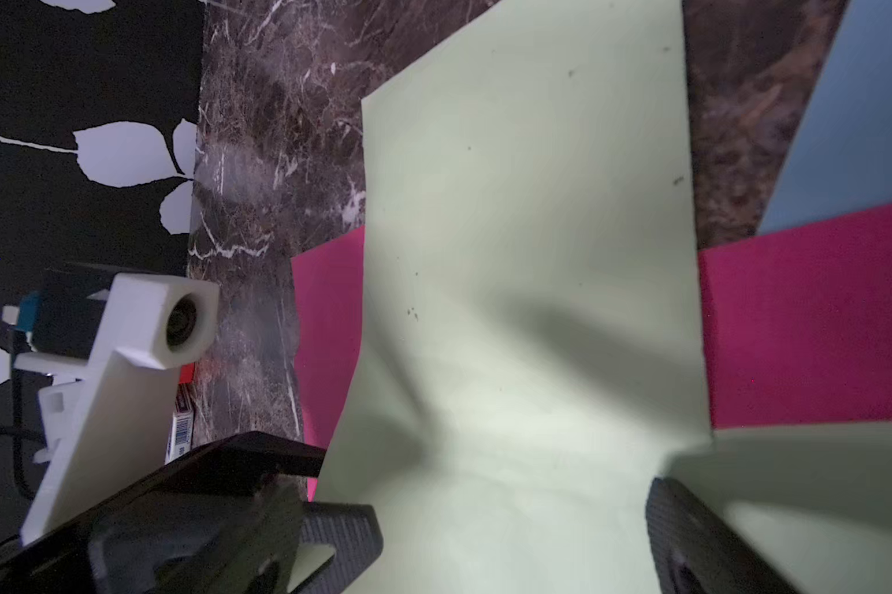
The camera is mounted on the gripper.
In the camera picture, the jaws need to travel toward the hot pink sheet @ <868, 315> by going up.
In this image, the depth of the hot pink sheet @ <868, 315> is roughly 7 centimeters.
